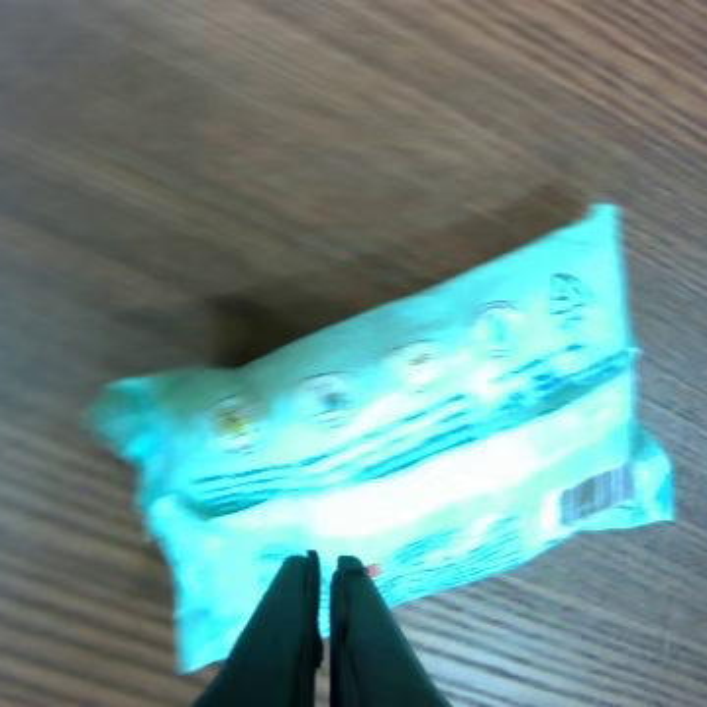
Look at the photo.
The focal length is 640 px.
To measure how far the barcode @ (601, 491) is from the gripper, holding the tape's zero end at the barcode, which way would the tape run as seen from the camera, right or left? Left.
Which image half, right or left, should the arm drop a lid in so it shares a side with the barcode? Right.
